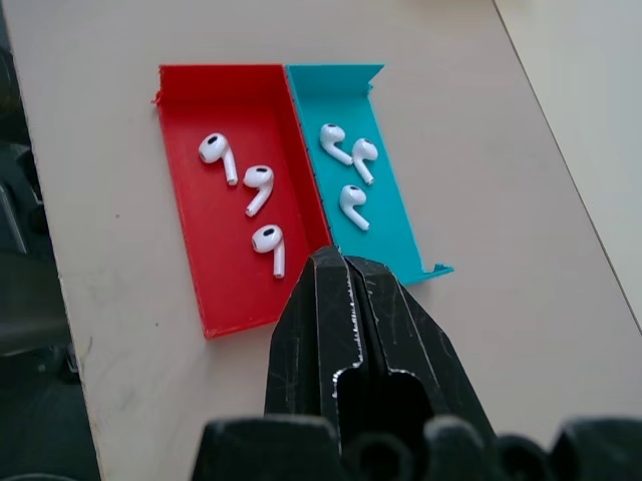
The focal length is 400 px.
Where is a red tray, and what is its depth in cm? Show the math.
Location: (242, 102)
Endpoints: (177, 203), (312, 175)
Size in pixels = √((312 − 177)² + (203 − 175)²) = 138 px
Actual size ≈ 8.0 cm
Depth = focal length × actual size / size in pixels = 400 × 8.0 / 138 = 23.2 cm
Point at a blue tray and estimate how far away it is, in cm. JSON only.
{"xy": [331, 92], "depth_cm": 27.9}
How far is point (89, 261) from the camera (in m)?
0.210
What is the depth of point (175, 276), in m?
0.222
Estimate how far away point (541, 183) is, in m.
0.339
